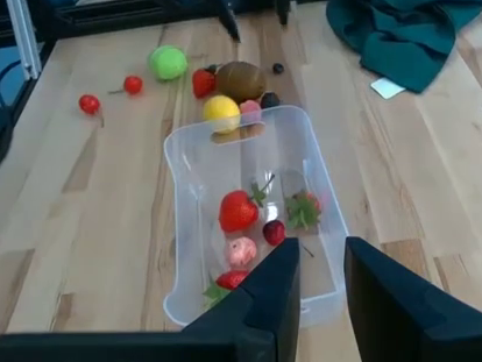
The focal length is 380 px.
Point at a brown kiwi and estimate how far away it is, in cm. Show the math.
Location: (241, 78)
Endpoints: (217, 82), (264, 82)
Size in the image = 264 - 217 = 47 px
Real size ≈ 6.2 cm
Depth = focal length * real size / size in the image = 380 * 6.2 / 47 = 50.1 cm
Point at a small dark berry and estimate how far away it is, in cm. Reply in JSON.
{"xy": [273, 96], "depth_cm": 49.0}
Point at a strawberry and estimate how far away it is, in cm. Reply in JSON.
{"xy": [203, 78], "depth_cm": 51.0}
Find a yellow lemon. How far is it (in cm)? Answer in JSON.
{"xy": [220, 106], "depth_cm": 45.2}
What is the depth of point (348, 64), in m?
0.54
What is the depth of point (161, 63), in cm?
52.8
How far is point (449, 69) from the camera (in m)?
0.51
